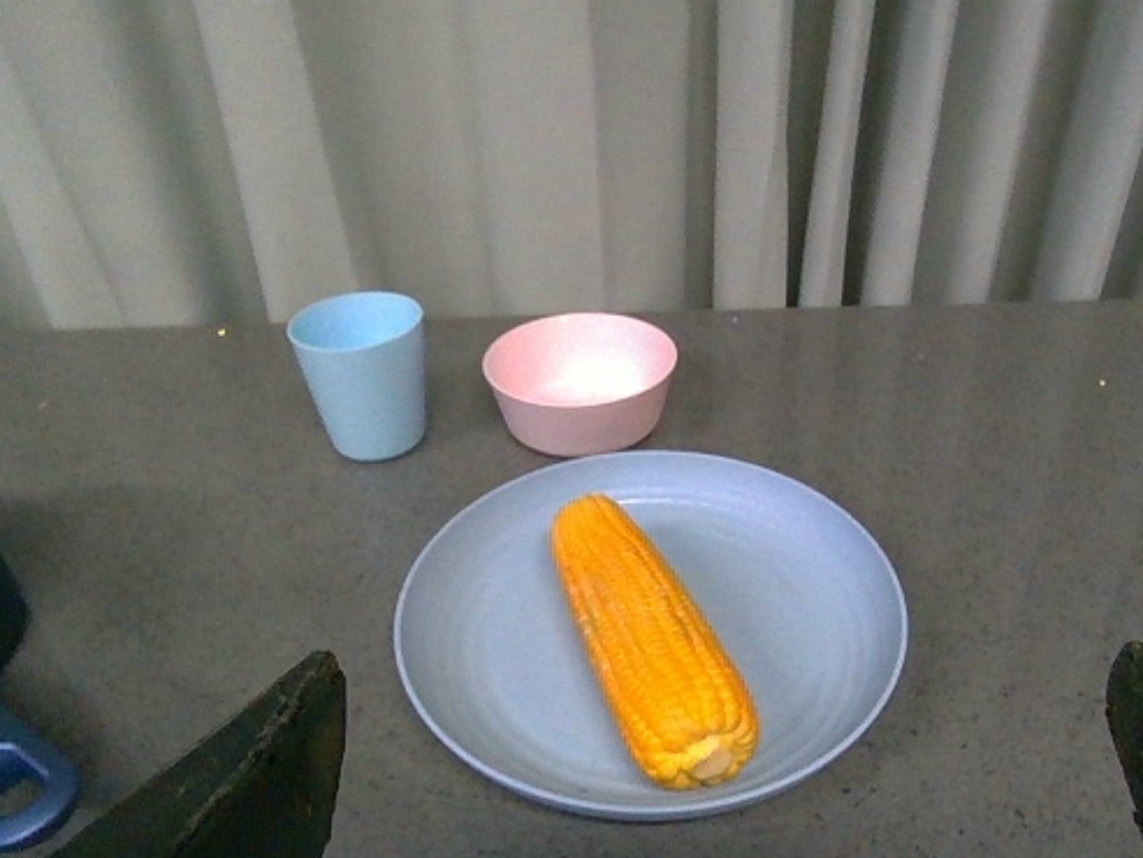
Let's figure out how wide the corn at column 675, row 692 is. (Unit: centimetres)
4.9 centimetres
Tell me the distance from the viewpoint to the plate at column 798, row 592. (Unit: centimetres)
44.4 centimetres
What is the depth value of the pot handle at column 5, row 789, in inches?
10.7 inches
